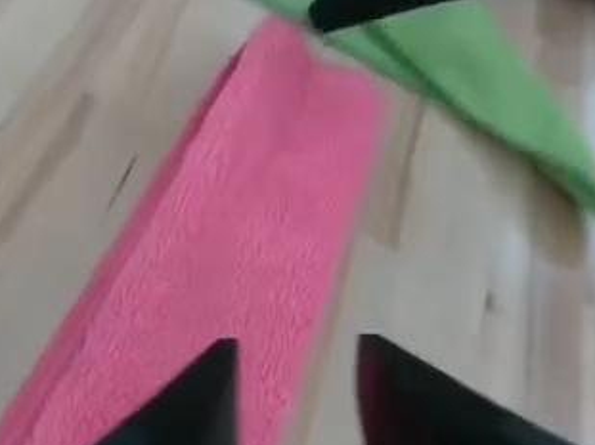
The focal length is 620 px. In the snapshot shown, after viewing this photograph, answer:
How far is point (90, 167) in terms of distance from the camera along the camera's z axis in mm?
233

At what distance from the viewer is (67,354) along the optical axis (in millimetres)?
196

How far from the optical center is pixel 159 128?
10.12 inches

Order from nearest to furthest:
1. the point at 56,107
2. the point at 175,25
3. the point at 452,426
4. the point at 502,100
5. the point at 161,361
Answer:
the point at 452,426, the point at 161,361, the point at 56,107, the point at 175,25, the point at 502,100

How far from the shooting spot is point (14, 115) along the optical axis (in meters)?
0.228

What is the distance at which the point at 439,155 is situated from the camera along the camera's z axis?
1.085 ft

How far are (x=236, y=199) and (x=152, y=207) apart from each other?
3.4cm

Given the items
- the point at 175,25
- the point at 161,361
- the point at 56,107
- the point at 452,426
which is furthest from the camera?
the point at 175,25

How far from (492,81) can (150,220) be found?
0.734ft

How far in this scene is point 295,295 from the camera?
239 mm

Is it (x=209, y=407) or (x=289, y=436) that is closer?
(x=209, y=407)

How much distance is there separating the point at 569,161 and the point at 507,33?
0.118 meters

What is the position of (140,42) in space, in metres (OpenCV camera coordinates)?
(-0.070, -0.080, 0.274)

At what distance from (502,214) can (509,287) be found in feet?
0.137

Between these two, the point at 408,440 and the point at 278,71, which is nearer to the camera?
the point at 408,440

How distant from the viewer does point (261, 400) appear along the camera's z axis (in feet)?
0.709

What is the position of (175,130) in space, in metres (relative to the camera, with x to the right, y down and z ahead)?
(-0.052, -0.039, 0.260)

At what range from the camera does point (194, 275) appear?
0.222 meters

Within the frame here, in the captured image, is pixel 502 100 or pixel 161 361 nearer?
pixel 161 361

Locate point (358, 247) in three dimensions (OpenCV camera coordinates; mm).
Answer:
(26, 11, 277)

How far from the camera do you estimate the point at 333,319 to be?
0.253 meters

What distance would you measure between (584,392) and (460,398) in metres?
0.253

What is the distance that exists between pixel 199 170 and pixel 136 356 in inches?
3.07
